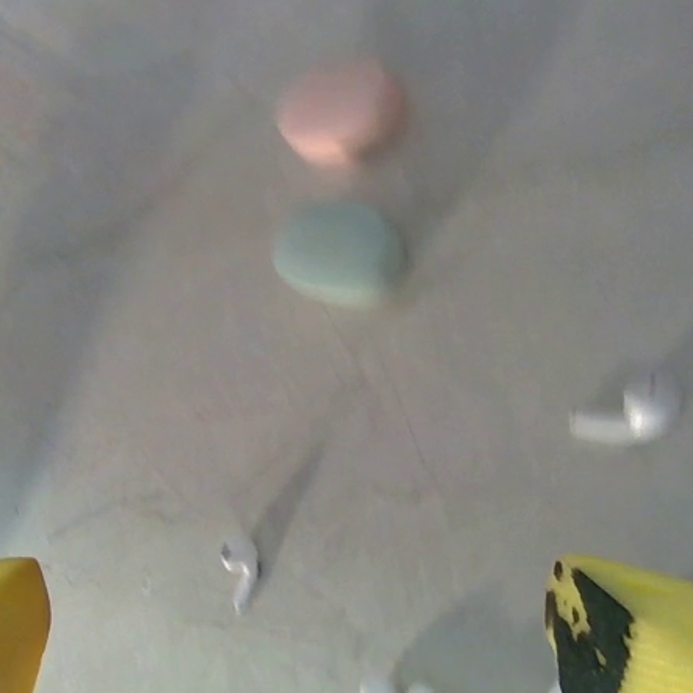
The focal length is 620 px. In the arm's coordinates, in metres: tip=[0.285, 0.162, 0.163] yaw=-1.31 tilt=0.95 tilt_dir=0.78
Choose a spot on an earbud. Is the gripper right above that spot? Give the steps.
Earbud: pixel (238, 568)
Going straight down, the gripper lands at: (545, 574)
Gap right in the image ≈ -0.131 m
Gap up in the image ≈ 0.003 m
Image right, in the arm's axes = (cos(yaw), sin(yaw)) = (cos(-1.31), sin(-1.31)) = (0.258, -0.966)
Image up, in the arm's axes = (-sin(yaw), cos(yaw)) = (0.966, 0.258)
Move = gap right × image right + gap up × image up = -0.131 × (0.258, -0.966) + 0.003 × (0.966, 0.258) = (-0.031, 0.127) m
New position = tip + move = (0.285, 0.162) + (-0.031, 0.127) = (0.254, 0.289) m
Length of the move = √((-0.031)² + 0.127²) = 0.131 m
Lined up (within 0.02 m)? 0.131 ≥ 0.02, so no
